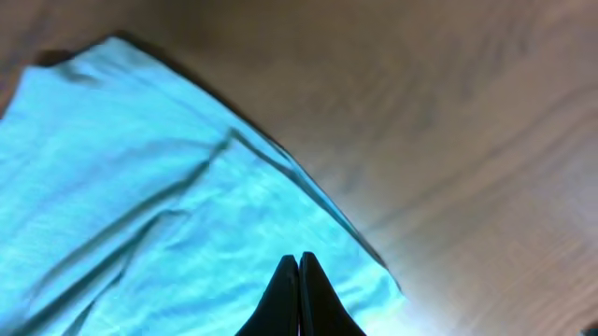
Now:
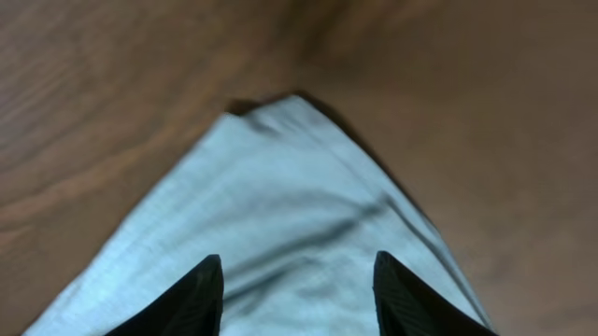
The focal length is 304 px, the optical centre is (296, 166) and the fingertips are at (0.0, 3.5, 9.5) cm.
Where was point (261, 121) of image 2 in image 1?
[78, 70]
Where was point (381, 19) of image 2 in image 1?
out of view
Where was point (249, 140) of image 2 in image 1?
[68, 93]
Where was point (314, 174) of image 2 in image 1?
[153, 120]
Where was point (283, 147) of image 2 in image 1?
[111, 96]
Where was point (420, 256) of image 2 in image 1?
[275, 181]
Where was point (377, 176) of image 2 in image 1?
[218, 111]
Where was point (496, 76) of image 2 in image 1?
out of view
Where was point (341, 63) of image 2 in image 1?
out of view
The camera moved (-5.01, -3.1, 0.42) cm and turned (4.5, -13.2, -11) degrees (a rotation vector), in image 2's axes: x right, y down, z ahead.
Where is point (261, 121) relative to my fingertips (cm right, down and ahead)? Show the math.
In image 1: (78, 70)
Lens distortion: small
Without the rotation = (78, 70) rotated by (-4.5, 13.2, 11) degrees = (190, 77)
Shift in x = 190 - 261 = -71 px
Pixels from centre = 190 - 296 = -106 px
Depth = (focal length * move right - pixels from centre * move ahead) / shift = (304 * (-5.01) - (-106) * 0.42) / (-71) = (-1523.04 - (-44.52)) / (-71) = -1478.52 / (-71) = 20.8 cm
Right of the camera = (x - centre x) * depth / focal length = (261 - 296) * 20.8 / 304 = -2.4 cm
Down from the camera = (y - centre y) * depth / focal length = (121 - 166) * 20.8 / 304 = -3.1 cm
From the fingertips = (right, down, depth) - fingertips = (-2.4, -3.1, 20.8) - (0.0, 3.5, 9.5) = (-2.4, -6.6, 11.3) cm
Would closing now pinch that exact spot? no
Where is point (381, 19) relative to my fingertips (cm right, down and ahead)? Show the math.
In image 1: out of view, so can't triangulate
Depth ≈ 18.3 cm
Right of the camera ≈ 5.2 cm
Down from the camera ≈ -9.0 cm
From the fingertips = (right, down, depth) - fingertips = (5.2, -9.0, 18.3) - (0.0, 3.5, 9.5) = (5.2, -12.5, 8.8) cm
Would closing now pinch that exact spot? no
